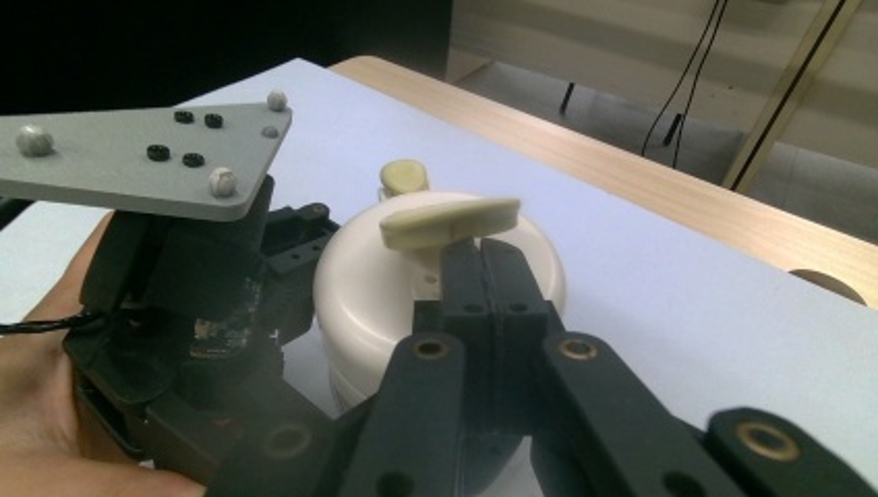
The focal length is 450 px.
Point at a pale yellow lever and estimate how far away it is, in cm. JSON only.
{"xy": [450, 222], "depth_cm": 10.0}
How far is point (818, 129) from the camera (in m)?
1.14
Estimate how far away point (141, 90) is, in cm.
76.7
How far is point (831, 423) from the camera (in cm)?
21.9
